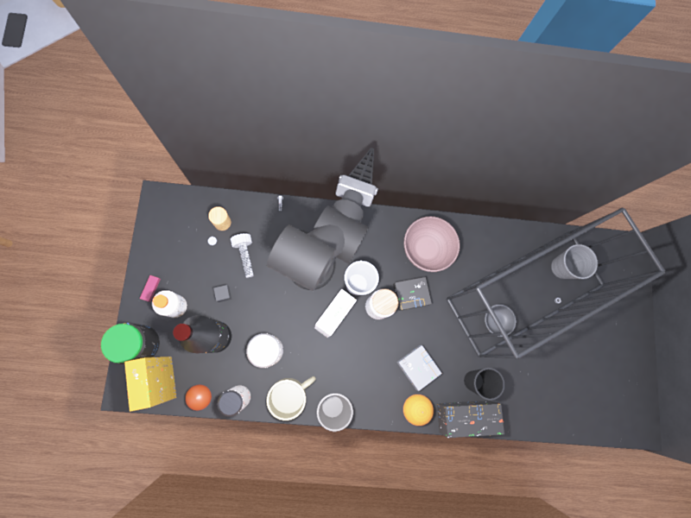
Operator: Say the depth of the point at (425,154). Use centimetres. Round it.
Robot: 122
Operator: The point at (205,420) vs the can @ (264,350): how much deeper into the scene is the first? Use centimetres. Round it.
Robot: 67
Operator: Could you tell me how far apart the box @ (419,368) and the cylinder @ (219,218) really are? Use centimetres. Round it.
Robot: 60
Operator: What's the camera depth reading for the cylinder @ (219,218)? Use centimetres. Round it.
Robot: 109
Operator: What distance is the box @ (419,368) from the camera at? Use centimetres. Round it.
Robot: 109
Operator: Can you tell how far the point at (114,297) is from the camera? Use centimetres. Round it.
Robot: 171
